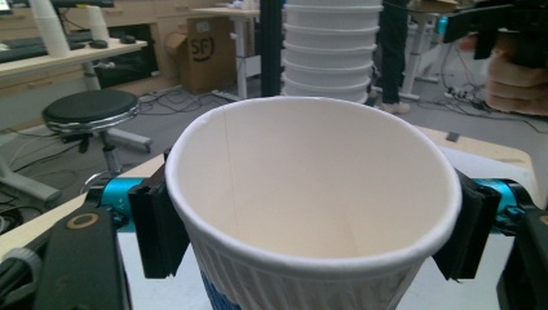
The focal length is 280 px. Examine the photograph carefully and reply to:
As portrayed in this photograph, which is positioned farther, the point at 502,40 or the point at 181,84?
the point at 181,84

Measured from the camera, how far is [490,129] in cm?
211.5

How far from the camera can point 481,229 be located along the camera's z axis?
0.069 meters

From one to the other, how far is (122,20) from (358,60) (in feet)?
8.570

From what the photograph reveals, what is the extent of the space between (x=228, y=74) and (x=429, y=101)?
1.926 metres

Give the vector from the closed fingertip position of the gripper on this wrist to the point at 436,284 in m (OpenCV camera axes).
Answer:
(0.156, 0.127, 0.171)

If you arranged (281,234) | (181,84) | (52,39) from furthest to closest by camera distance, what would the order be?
(181,84) → (52,39) → (281,234)

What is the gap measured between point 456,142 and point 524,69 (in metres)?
0.333

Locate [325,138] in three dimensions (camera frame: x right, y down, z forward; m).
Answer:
(0.018, -0.005, 0.096)

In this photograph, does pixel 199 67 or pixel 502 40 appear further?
pixel 199 67

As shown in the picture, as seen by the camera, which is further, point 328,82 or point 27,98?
point 27,98

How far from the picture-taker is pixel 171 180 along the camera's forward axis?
6.6 centimetres

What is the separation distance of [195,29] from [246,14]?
629 millimetres

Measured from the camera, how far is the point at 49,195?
1.267 m

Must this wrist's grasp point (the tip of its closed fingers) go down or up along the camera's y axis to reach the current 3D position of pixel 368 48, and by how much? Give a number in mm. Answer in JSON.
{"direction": "up", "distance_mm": 92}

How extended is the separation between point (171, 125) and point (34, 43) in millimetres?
899

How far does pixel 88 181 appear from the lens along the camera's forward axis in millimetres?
1449

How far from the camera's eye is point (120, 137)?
176.2 centimetres

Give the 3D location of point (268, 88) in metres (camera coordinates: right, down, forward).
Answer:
(-0.026, -0.367, 1.573)

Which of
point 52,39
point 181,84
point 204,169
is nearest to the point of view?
point 204,169

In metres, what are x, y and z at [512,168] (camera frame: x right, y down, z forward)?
(0.413, 0.025, 0.478)

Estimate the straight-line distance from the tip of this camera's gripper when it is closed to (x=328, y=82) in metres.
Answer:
0.137

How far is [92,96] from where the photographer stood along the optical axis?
1091mm

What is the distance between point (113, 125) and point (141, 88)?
1.780 meters

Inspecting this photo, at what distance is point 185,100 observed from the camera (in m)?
2.504

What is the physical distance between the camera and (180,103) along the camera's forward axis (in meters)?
2.421

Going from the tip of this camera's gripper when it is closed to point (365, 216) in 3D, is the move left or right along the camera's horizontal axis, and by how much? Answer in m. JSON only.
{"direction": "right", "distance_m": 0.021}
